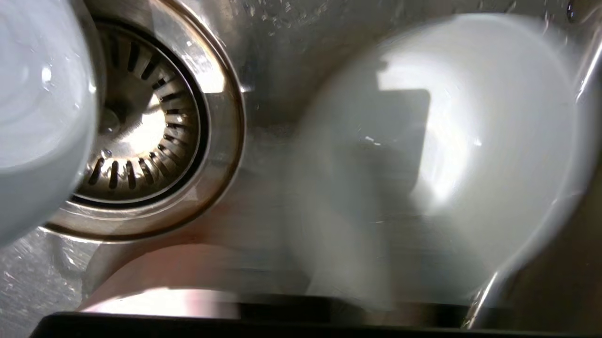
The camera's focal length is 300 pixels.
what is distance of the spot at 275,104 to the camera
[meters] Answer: 0.178
